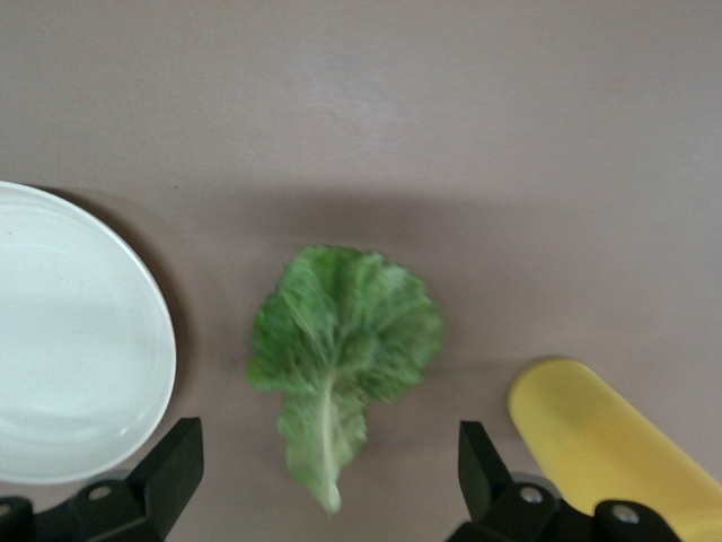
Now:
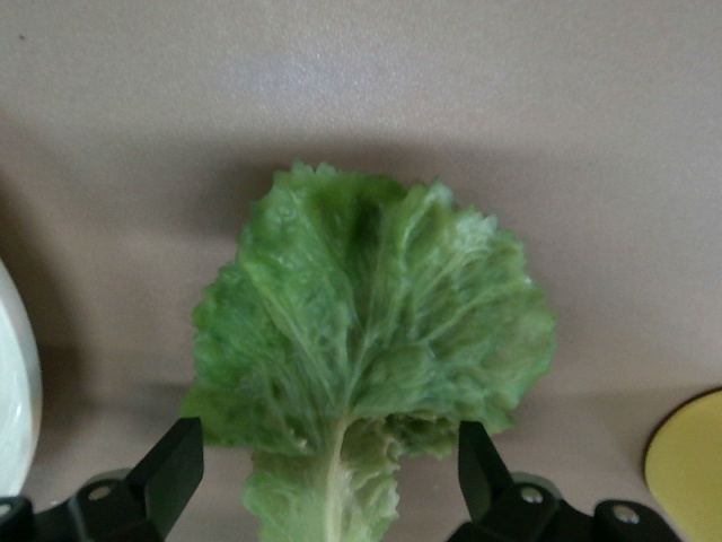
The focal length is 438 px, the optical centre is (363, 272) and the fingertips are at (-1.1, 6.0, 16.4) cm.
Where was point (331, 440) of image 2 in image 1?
[326, 386]
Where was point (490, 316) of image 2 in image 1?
[408, 318]
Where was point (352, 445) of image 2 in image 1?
[337, 390]
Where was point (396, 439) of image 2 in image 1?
[362, 390]
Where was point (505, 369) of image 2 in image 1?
[417, 347]
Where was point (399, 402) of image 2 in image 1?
[361, 364]
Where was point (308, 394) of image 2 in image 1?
[313, 361]
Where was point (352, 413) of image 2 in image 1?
[336, 371]
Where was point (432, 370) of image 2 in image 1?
[377, 347]
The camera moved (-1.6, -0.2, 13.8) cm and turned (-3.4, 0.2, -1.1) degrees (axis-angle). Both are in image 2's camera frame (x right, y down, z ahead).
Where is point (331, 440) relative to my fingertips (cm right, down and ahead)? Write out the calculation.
Same point in image 1: (326, 386)
Lens distortion: small
With the camera's turn undone = (326, 386) rotated by (3.4, -0.2, 1.1) degrees = (323, 358)
Shift in y = 358 − 440 = -82 px
Pixels from centre = 358 − 272 = 86 px
Depth = (focal length × move down − pixels from centre × move ahead) ÷ shift = (438 × (-0.2) − 86 × 13.8) ÷ (-82) = (-87.6 − 1186.8) ÷ (-82) = -1274.4 ÷ (-82) = 15.5 cm
Right of the camera = (x − centre x) × depth ÷ focal length = (331 − 363) × 15.5 ÷ 438 = -1.1 cm
Down from the camera = (y − centre y) × depth ÷ focal length = (440 − 272) × 15.5 ÷ 438 = 5.9 cm
From the fingertips = (right, down, depth) − fingertips = (-1.1, 5.9, 15.5) − (-1.1, 6.0, 16.4) = (0.0, -0.1, -0.9) cm
Between the fingers? yes
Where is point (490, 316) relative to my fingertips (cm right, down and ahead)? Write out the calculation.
Same point in image 1: (408, 318)
Lens distortion: small
With the camera's turn undone = (408, 318) rotated by (3.4, -0.2, 1.1) degrees = (406, 293)
Shift in x = 406 − 490 = -84 px
Pixels from centre = 406 − 363 = 43 px
Depth = (focal length × move right − pixels from centre × move ahead) ÷ shift = (438 × (-1.6) − 43 × 13.8) ÷ (-84) = (-700.8 − 593.4) ÷ (-84) = -1294.2 ÷ (-84) = 15.4 cm
Right of the camera = (x − centre x) × depth ÷ focal length = (490 − 363) × 15.4 ÷ 438 = 4.5 cm
Down from the camera = (y − centre y) × depth ÷ focal length = (316 − 272) × 15.4 ÷ 438 = 1.5 cm
From the fingertips = (right, down, depth) − fingertips = (4.5, 1.5, 15.4) − (-1.1, 6.0, 16.4) = (5.6, -4.5, -1.0) cm
Between the fingers? no
